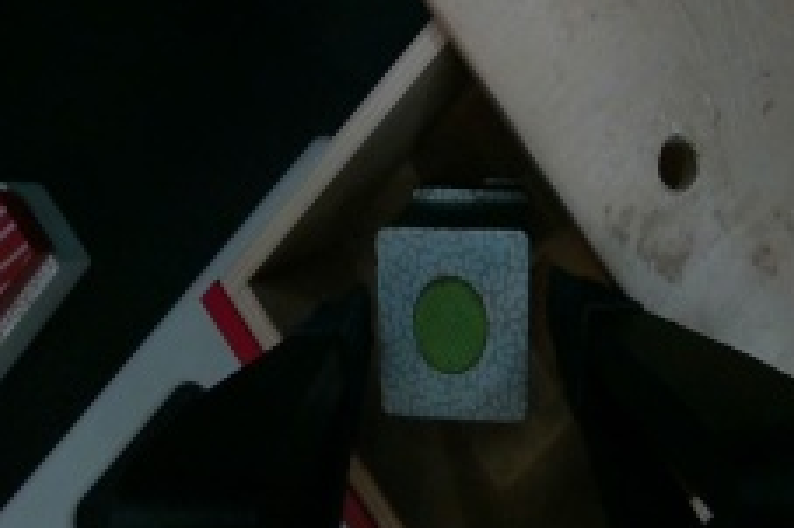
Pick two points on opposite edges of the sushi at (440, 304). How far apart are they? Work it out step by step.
True span ≈ 3.6 cm
Edges: (379, 304), (526, 304)
Span in the image = 526 − 379 = 147 px
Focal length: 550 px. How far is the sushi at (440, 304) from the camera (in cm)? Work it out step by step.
Distance from the camera = focal length × true span / span in the image = 550 × 3.6 / 147 = 13.5 cm
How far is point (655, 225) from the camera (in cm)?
11.7
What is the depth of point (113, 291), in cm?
23.8
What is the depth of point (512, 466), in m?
0.221
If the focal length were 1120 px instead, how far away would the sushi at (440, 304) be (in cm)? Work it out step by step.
Distance from the camera = focal length × true span / span in the image = 1120 × 3.6 / 147 = 27.4 cm
